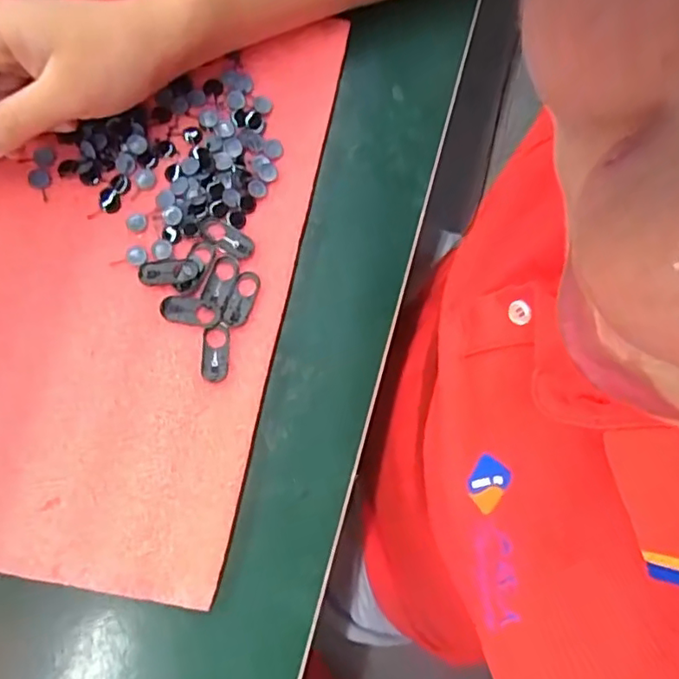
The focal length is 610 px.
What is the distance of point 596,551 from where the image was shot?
0.211 m

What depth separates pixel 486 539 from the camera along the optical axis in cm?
26.8

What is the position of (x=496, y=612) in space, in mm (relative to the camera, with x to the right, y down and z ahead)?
(67, 116, 258)

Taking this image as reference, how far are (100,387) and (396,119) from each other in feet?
0.754

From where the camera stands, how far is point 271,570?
31.3 centimetres

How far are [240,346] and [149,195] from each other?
0.323 ft

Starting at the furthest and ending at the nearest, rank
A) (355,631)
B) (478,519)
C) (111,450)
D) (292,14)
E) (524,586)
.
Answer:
(355,631) > (292,14) > (111,450) > (478,519) > (524,586)

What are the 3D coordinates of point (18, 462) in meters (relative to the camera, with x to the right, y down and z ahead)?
(-0.159, 0.061, 0.301)

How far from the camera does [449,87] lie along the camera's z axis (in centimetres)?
37.5

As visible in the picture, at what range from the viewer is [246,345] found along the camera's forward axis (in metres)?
0.325

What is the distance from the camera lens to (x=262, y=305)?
0.328 m

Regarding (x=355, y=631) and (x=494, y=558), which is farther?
(x=355, y=631)

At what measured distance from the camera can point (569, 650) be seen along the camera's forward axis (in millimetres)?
217

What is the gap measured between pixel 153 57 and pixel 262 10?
0.075m

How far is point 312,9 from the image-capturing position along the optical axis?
0.355 m

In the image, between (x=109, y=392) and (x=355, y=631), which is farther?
(x=355, y=631)

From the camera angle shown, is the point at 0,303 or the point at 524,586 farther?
the point at 0,303

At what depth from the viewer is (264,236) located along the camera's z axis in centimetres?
33.7

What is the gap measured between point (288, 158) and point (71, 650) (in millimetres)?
279

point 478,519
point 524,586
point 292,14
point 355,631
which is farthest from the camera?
point 355,631

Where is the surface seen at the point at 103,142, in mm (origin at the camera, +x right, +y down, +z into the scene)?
(-131, -109, 338)

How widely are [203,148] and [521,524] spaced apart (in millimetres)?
257

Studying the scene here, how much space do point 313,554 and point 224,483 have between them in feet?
0.197
